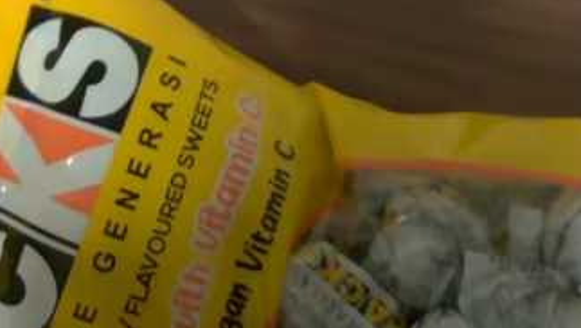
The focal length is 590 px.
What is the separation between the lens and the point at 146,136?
88mm

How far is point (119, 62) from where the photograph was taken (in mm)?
87

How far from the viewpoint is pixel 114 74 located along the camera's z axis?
0.286 feet

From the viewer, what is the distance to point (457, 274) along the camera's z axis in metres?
0.096

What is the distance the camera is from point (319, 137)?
10.3cm

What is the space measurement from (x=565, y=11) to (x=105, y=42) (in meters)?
0.112

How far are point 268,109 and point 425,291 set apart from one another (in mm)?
39

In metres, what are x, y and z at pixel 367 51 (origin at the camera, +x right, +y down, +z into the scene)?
(0.018, -0.026, 0.136)

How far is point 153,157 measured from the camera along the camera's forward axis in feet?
0.290

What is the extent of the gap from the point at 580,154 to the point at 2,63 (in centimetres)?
9.4

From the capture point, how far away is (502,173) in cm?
10.2

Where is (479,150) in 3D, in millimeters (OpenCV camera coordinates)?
(33, -2, 104)

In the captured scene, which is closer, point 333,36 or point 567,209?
point 567,209

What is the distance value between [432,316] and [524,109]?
2.60 inches

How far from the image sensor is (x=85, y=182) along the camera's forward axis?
0.085 meters

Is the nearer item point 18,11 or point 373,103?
point 18,11

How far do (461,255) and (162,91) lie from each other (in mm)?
55

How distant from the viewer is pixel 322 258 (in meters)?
0.096

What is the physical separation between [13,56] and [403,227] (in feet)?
0.220

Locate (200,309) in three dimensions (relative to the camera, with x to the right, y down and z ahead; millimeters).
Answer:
(-14, 22, 89)

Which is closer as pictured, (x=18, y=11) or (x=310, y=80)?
(x=18, y=11)
